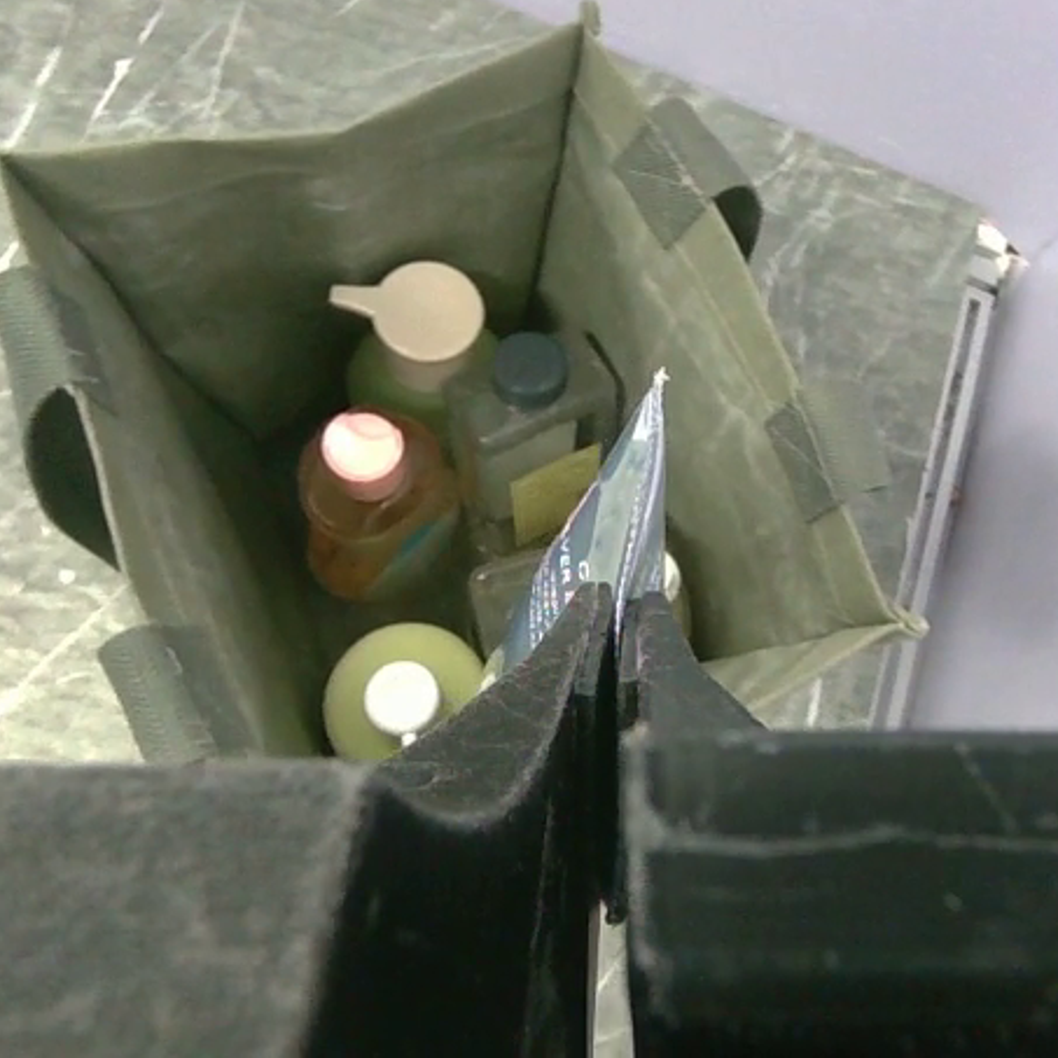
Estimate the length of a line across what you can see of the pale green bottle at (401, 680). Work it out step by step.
Actual span ≈ 7.0 cm
Edge pixels: (328, 732), (460, 639)
Span in pixels = sqrt((460 - 328)^2 + (732 - 639)^2) = 161 px
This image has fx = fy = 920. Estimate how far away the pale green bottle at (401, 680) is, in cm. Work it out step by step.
Distance from the camera = focal length * actual span / span in pixels = 920 * 7.0 / 161 = 40.0 cm
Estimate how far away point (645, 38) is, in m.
0.67
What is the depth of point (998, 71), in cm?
59.0
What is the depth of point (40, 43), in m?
0.59
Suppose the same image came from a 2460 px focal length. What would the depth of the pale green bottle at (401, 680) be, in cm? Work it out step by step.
Distance from the camera = focal length * actual span / span in pixels = 2460 * 7.0 / 161 = 107.0 cm
